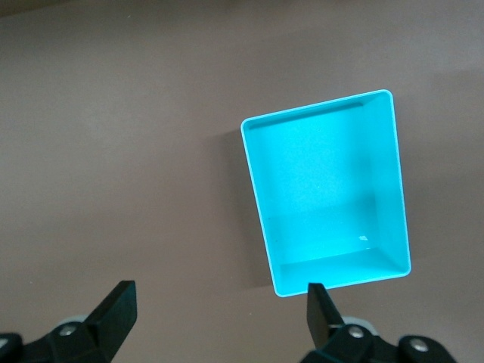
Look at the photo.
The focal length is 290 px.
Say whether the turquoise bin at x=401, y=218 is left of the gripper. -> Nope.
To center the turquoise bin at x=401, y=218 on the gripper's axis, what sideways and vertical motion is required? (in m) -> right 0.277, down 0.038
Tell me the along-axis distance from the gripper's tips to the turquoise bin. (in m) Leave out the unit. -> 0.317
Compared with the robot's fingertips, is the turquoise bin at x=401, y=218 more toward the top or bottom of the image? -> Top.
